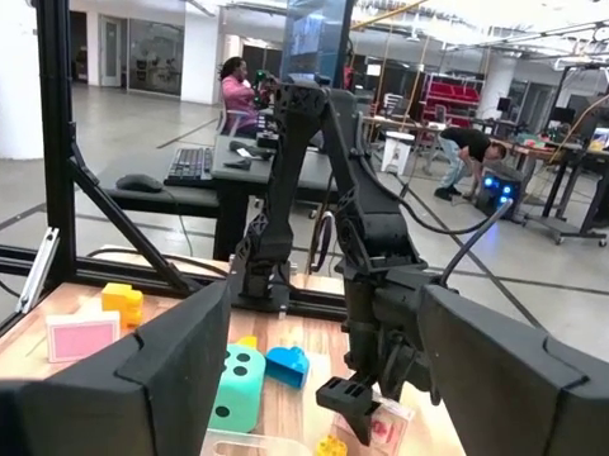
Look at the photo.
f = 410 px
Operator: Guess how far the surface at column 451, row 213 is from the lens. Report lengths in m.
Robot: 5.179 m
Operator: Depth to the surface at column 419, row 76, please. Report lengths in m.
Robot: 5.333 m
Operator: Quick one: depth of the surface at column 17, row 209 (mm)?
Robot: 2971 mm
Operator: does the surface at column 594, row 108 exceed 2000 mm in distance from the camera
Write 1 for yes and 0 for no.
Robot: 1
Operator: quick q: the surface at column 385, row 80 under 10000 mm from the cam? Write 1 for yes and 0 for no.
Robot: 1
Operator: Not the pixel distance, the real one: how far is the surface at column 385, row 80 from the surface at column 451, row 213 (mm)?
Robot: 1923 mm
